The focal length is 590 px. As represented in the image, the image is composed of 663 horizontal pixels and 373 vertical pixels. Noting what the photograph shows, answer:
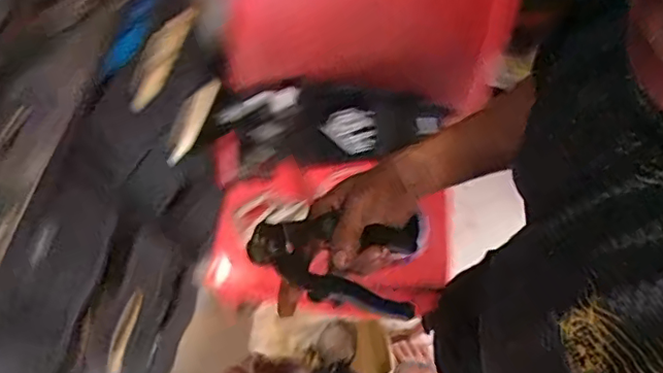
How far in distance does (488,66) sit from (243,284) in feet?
1.91

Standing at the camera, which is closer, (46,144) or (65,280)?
(46,144)

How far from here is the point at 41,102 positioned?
0.66 meters

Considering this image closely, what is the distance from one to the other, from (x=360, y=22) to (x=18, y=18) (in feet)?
1.88

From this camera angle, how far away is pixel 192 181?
115.9cm

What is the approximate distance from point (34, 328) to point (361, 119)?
1.997 feet

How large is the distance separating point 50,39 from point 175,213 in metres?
0.54

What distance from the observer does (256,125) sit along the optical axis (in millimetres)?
1090

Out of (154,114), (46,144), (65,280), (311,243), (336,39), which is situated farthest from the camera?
(336,39)

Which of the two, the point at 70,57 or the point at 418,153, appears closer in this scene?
the point at 418,153

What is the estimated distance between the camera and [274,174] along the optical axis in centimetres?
107.2

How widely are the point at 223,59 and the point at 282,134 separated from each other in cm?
22.7

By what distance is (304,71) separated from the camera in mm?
1097

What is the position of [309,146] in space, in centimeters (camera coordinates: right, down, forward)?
(-4.0, -7.3, 108.9)

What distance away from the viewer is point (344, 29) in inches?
41.76

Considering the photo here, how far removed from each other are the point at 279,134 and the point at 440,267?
0.37 metres

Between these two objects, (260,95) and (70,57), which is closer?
(70,57)

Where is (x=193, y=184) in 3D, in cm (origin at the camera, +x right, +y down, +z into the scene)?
(-27.2, -0.3, 116.5)

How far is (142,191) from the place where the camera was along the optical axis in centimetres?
96.1

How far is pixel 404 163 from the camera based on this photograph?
0.53m

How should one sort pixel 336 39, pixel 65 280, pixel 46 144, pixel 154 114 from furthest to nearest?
pixel 336 39 → pixel 154 114 → pixel 65 280 → pixel 46 144

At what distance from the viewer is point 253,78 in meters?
1.10

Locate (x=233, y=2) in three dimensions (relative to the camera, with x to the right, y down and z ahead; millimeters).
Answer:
(-184, -345, 1110)
